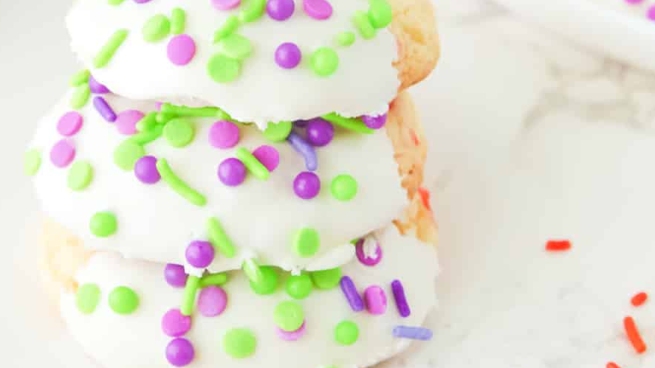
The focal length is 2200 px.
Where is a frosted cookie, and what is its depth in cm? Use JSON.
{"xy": [246, 320], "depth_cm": 33.6}
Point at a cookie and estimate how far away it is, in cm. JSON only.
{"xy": [221, 181], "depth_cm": 33.4}
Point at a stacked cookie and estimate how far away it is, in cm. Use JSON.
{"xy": [241, 172], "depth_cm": 33.3}
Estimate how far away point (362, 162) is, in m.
0.340
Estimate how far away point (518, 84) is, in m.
0.407
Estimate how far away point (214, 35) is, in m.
0.334
